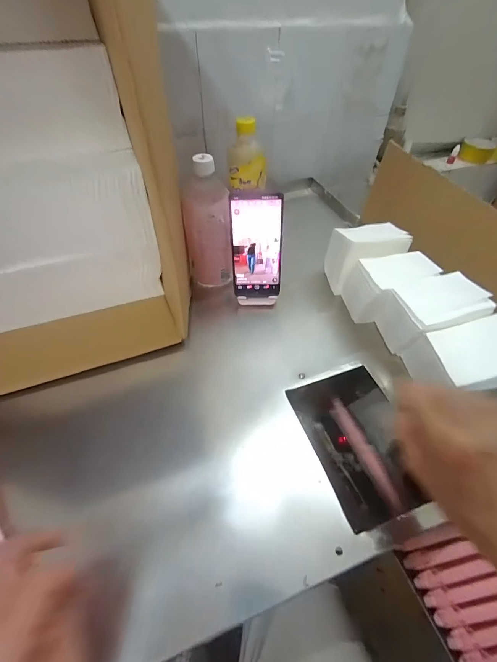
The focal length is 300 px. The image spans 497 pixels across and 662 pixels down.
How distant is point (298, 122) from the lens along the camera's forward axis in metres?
0.654

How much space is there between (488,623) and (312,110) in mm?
857

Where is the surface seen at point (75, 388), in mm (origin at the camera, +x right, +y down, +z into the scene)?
(-368, 121, 634)

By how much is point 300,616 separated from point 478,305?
48.0 cm

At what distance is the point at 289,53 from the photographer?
55.8 centimetres

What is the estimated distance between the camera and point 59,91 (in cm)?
36.0

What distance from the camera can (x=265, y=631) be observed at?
41.4 cm

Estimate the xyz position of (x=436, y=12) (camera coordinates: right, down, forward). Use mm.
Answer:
(562, -955, 892)

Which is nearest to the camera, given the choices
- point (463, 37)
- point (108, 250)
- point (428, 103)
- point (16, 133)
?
point (16, 133)

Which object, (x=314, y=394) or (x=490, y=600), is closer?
(x=490, y=600)

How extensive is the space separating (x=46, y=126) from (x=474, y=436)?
21.69 inches

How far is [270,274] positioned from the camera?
0.477 m

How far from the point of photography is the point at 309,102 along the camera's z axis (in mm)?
631

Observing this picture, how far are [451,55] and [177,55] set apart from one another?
95.1cm

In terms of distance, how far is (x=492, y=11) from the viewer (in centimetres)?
83.3

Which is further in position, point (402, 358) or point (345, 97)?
point (345, 97)

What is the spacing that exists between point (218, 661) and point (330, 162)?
115.9 centimetres

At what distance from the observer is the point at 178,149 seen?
23.54 inches

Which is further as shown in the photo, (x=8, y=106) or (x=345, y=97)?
(x=345, y=97)

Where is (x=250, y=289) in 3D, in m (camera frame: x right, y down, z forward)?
(0.003, -0.069, 0.494)

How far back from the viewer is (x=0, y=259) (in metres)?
0.396

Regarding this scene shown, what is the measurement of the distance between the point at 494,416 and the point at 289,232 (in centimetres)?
46.9

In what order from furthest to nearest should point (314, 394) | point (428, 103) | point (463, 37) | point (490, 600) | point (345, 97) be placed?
point (428, 103) > point (463, 37) > point (345, 97) > point (314, 394) > point (490, 600)
